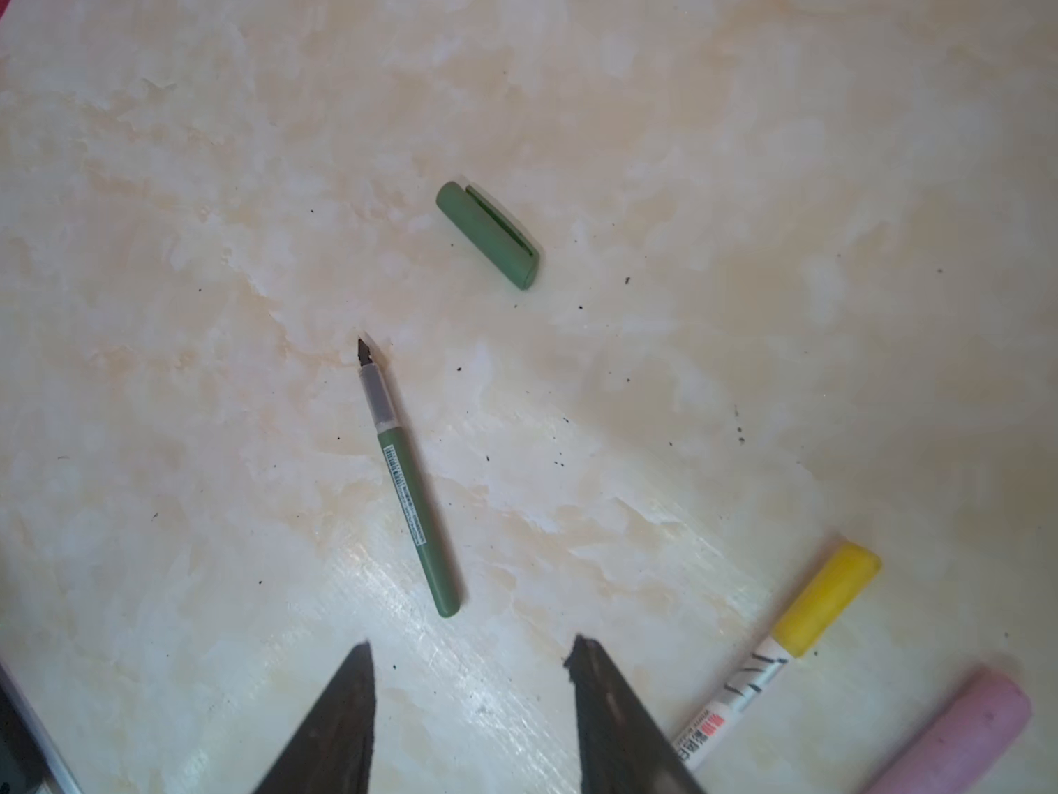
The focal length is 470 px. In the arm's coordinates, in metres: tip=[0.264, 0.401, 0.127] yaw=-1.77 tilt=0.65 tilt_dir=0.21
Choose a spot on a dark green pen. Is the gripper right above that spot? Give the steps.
Dark green pen: at (393, 440)
Spot straight below the gripper: (541, 556)
Offset right in the image ~ -0.063 m
Offset up in the image ~ 0.046 m
Image right, in the arm's axes = (cos(yaw), sin(yaw)) = (cos(-1.77), sin(-1.77)) = (-0.198, -0.980)
Image up, in the arm's axes = (-sin(yaw), cos(yaw)) = (0.980, -0.198)
Move = offset right * image right + offset up * image up = -0.063 * (-0.198, -0.980) + 0.046 * (0.980, -0.198) = (0.058, 0.053) m
New position = tip + move = (0.264, 0.401) + (0.058, 0.053) = (0.322, 0.454) m
Length of the move = sqrt(0.058**2 + 0.053**2) = 0.079 m
Lined up (within 0.02 m)? 0.079 >= 0.02, so no
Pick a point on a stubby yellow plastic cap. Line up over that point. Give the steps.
Stubby yellow plastic cap: at (850, 568)
Spot straight below the gripper: (541, 556)
Offset right in the image ~ 0.106 m
Offset up in the image ~ 0.003 m
Image right, in the arm's axes = (cos(yaw), sin(yaw)) = (cos(-1.77), sin(-1.77)) = (-0.198, -0.980)
Image up, in the arm's axes = (-sin(yaw), cos(yaw)) = (0.980, -0.198)
Move = offset right * image right + offset up * image up = 0.106 * (-0.198, -0.980) + 0.003 * (0.980, -0.198) = (-0.018, -0.104) m
New position = tip + move = (0.264, 0.401) + (-0.018, -0.104) = (0.246, 0.297) m
Length of the move = sqrt((-0.018)**2 + (-0.104)**2) = 0.106 m
Lined up already (within 0.02 m)? 0.106 >= 0.02, so no
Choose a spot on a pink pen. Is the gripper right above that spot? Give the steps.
Pink pen: at (971, 734)
Spot straight below the gripper: (541, 556)
Offset right in the image ~ 0.136 m
Offset up in the image ~ -0.044 m
Image right, in the arm's axes = (cos(yaw), sin(yaw)) = (cos(-1.77), sin(-1.77)) = (-0.198, -0.980)
Image up, in the arm's axes = (-sin(yaw), cos(yaw)) = (0.980, -0.198)
Move = offset right * image right + offset up * image up = 0.136 * (-0.198, -0.980) + (-0.044) * (0.980, -0.198) = (-0.070, -0.125) m
New position = tip + move = (0.264, 0.401) + (-0.070, -0.125) = (0.194, 0.276) m
Length of the move = sqrt((-0.070)**2 + (-0.125)**2) = 0.143 m
Lined up (within 0.02 m)? 0.143 >= 0.02, so no
